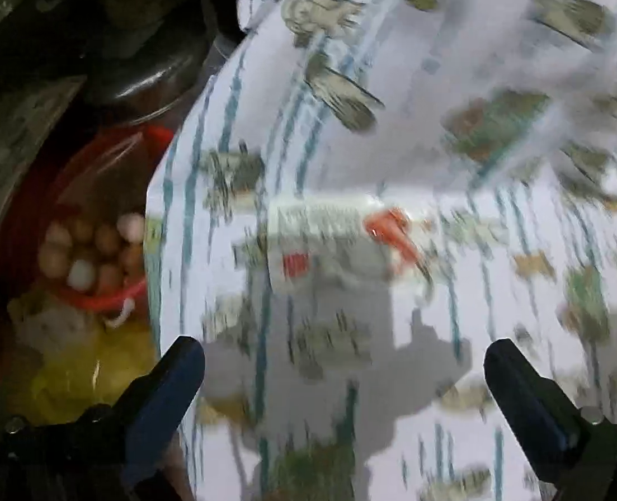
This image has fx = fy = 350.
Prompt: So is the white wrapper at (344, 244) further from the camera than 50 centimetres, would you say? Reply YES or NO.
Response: NO

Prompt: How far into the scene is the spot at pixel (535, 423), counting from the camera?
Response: 6.3 centimetres

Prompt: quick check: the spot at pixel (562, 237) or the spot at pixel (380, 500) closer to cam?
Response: the spot at pixel (380, 500)

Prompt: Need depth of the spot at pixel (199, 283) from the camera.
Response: 22.8 centimetres

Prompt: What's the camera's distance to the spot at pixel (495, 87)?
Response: 14.3 centimetres

